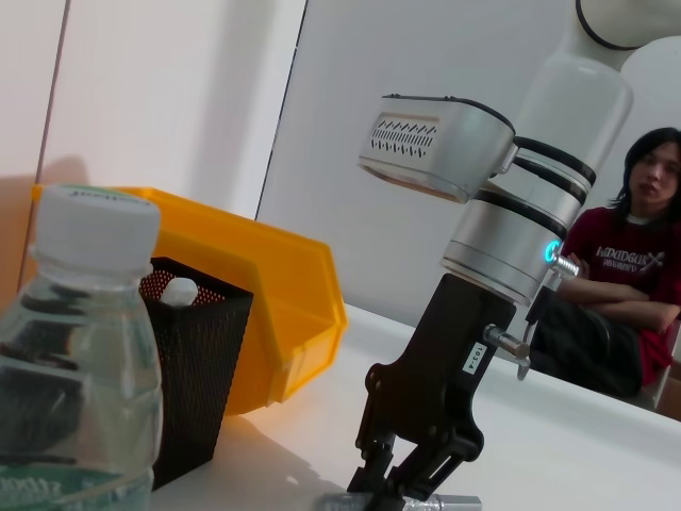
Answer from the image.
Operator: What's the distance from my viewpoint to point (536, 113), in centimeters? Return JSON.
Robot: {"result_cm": 34.2}
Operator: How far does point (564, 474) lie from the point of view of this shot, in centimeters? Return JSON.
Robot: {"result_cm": 51.6}
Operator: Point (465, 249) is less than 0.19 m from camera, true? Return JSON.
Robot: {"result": false}
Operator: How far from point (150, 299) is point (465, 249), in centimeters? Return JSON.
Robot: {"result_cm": 16.4}
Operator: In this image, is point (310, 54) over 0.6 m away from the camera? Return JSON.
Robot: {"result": true}
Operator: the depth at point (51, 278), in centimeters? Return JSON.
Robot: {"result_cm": 17.7}
